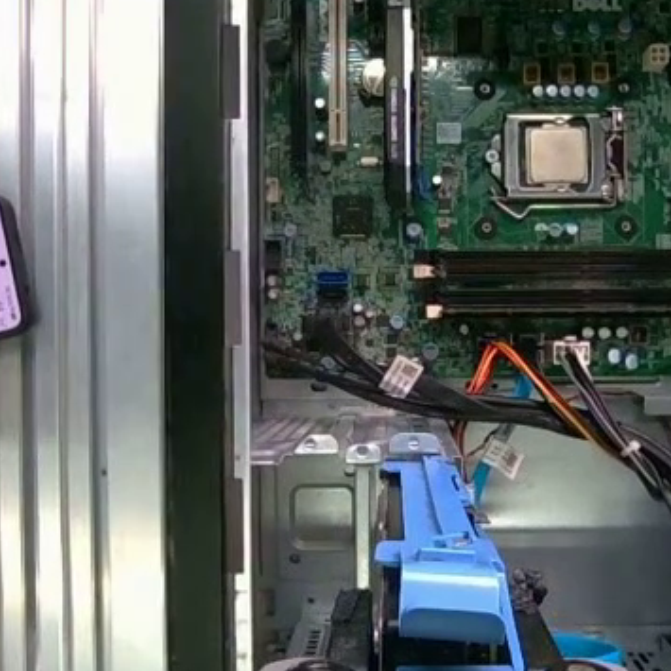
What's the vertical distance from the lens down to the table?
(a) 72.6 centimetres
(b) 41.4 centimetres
b
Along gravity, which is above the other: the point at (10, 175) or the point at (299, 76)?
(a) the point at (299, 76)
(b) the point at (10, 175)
a
